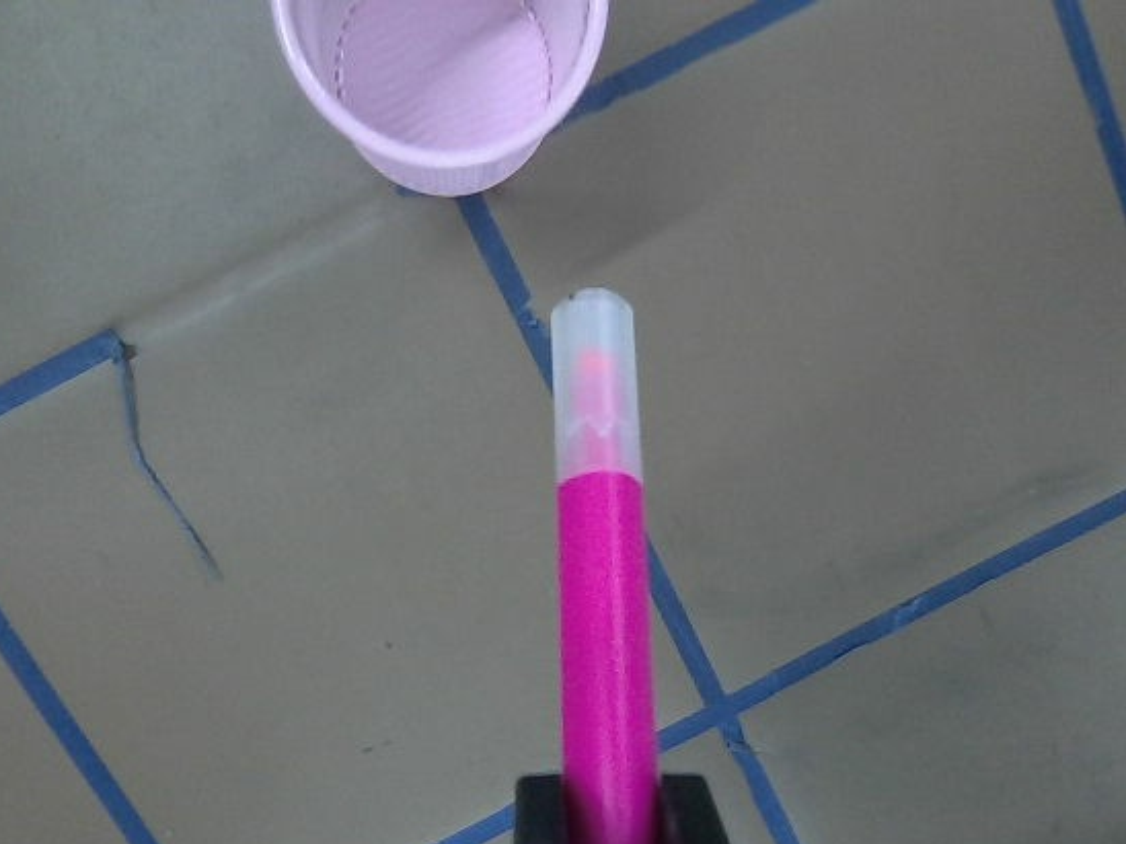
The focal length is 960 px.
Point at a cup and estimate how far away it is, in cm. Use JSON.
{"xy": [446, 91], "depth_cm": 34.6}
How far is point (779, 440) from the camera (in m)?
0.389
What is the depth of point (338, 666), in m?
0.391
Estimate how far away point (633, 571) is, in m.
0.161
